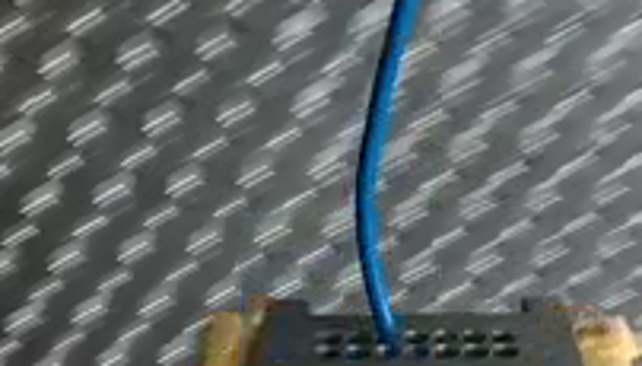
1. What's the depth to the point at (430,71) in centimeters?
approximately 25.2 cm
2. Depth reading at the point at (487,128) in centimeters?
approximately 26.0 cm
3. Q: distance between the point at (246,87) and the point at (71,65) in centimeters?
approximately 4.4 cm
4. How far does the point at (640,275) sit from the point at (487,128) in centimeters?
approximately 7.1 cm
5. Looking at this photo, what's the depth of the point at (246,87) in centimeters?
approximately 25.5 cm
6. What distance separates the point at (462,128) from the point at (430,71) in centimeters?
approximately 1.9 cm
